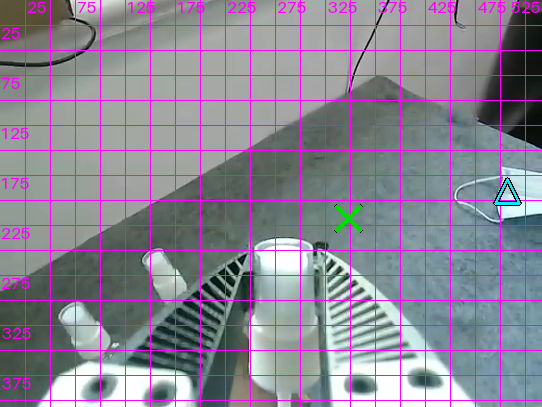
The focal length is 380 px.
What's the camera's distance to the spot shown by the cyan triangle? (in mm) Maybe 502 mm.
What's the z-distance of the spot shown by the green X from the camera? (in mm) The camera is 496 mm from the spot shown by the green X.
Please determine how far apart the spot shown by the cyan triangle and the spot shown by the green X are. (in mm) The distance is about 212 mm.
